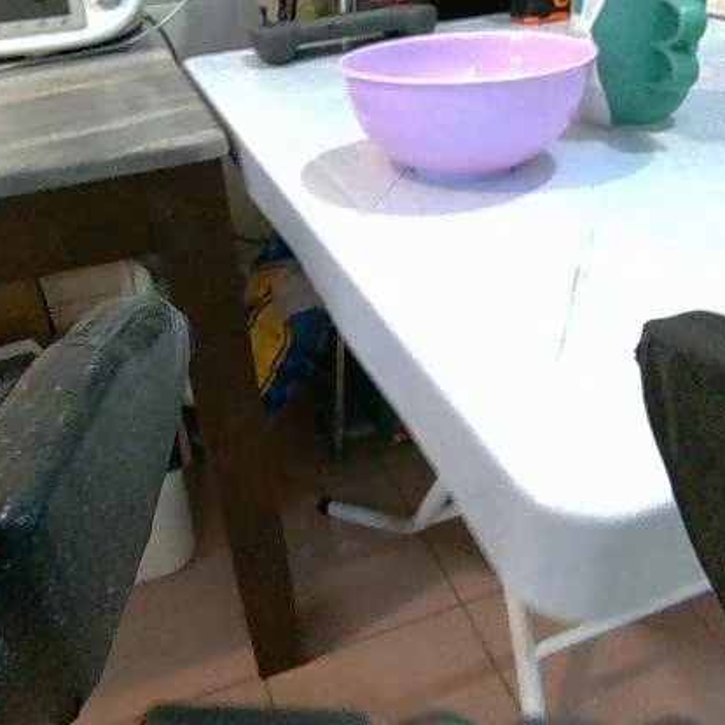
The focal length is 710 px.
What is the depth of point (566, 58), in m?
0.413
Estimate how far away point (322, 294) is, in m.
0.369
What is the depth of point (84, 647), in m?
0.071
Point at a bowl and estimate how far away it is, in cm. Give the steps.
Location: (456, 103)
Opposite edges: (352, 102), (579, 102)
Span in the image = 579 - 352 = 227 px
Actual span ≈ 11.8 cm
Depth = focal length · actual span / span in the image = 710 · 11.8 / 227 = 36.9 cm
